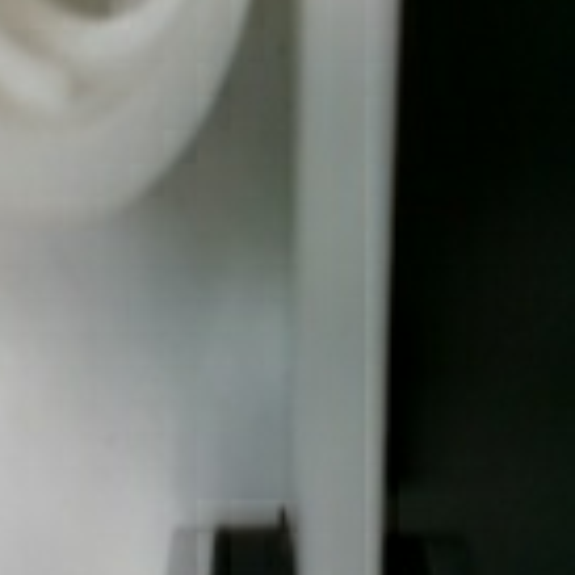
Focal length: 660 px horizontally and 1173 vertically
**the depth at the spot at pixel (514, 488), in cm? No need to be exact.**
Roughly 10 centimetres from the viewpoint.

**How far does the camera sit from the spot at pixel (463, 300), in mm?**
Approximately 95 millimetres.

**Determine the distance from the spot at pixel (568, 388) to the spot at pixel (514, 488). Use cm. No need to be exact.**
Best guess: 1 centimetre.

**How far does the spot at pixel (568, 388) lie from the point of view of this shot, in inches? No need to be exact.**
Depth: 4 inches.

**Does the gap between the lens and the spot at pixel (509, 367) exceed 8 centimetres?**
Yes

